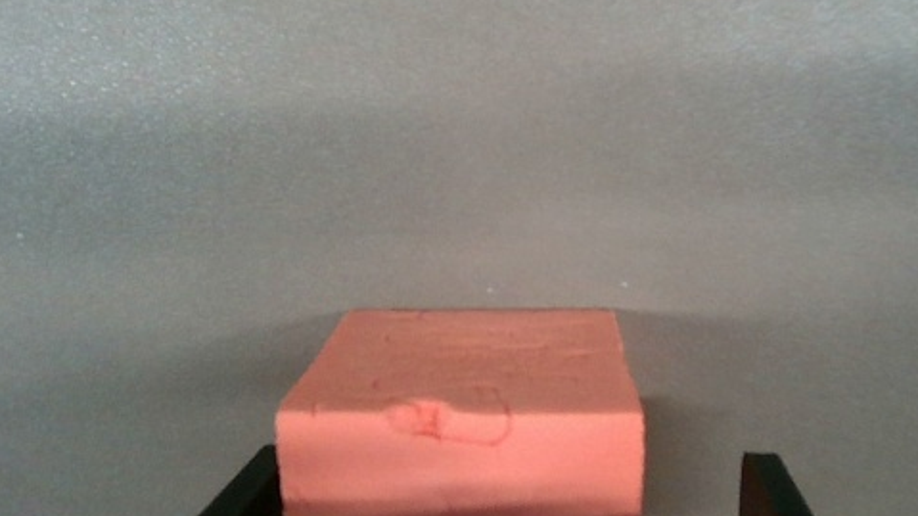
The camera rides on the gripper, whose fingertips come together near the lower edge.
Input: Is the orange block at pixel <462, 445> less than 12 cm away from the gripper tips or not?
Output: yes
